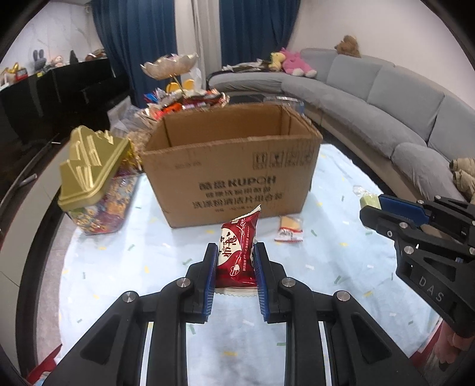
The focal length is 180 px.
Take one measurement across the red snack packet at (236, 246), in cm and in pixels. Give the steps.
True size: about 2.1 cm
Endpoints: (219, 245), (252, 247)
Apparent size = sqrt((252 - 219)^2 + (247 - 245)^2) = 33 px
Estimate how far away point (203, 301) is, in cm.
7.0
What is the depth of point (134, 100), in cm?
193.4
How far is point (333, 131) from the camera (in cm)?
110.5
